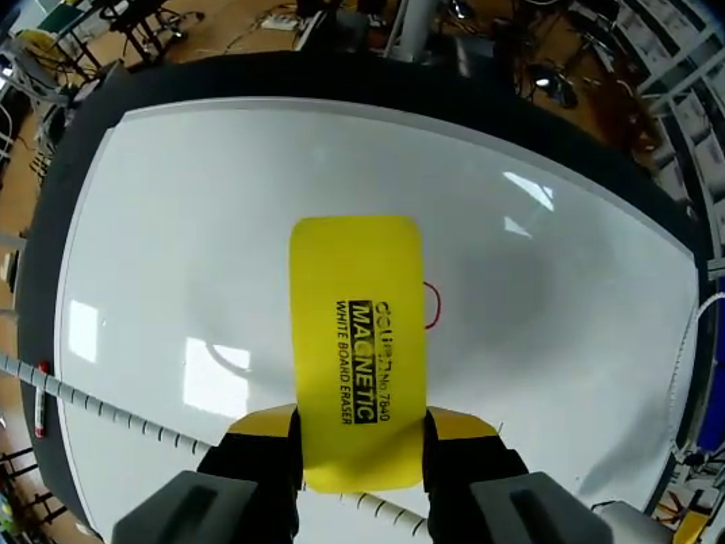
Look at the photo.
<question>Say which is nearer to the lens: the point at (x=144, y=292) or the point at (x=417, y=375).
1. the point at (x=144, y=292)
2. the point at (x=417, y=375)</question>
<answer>2. the point at (x=417, y=375)</answer>
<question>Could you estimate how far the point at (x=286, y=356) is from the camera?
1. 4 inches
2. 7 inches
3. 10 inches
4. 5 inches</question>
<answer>2. 7 inches</answer>
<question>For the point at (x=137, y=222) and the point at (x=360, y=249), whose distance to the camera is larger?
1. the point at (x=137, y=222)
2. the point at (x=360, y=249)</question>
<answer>1. the point at (x=137, y=222)</answer>
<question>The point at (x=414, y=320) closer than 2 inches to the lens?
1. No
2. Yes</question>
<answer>1. No</answer>
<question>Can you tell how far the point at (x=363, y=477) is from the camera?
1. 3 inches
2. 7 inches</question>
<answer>1. 3 inches</answer>
